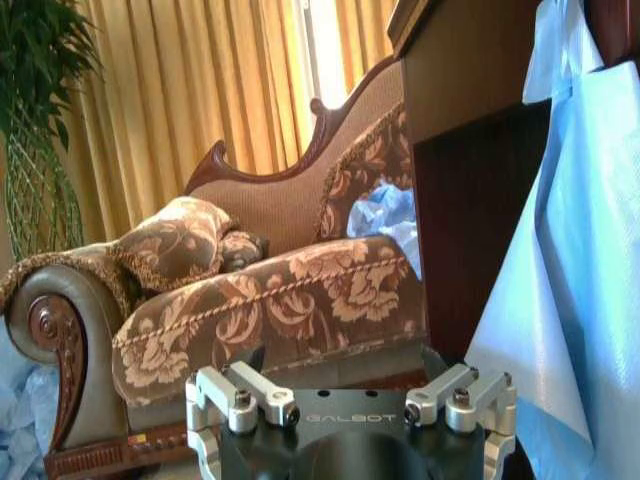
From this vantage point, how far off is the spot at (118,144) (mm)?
2588 millimeters

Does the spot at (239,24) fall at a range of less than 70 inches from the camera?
no

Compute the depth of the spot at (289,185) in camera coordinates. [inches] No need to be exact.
73 inches

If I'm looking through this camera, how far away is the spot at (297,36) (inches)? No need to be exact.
96 inches

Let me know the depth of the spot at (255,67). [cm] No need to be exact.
248 centimeters

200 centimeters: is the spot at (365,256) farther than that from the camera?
no

